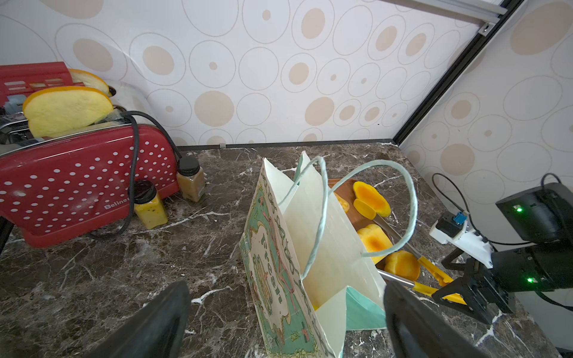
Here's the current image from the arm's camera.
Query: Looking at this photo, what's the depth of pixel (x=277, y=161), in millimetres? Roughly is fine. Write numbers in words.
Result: Six hundred thirty millimetres
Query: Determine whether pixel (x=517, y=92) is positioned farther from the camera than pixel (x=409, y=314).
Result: Yes
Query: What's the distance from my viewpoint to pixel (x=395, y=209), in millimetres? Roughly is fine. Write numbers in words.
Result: Six hundred twenty-seven millimetres
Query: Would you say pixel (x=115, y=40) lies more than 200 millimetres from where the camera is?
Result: Yes
